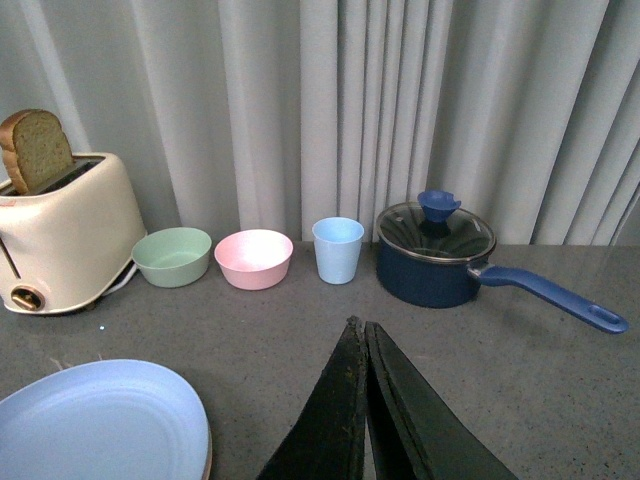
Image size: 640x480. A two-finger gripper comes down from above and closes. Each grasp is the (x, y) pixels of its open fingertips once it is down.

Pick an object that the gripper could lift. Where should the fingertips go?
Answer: [[309, 256], [364, 260]]

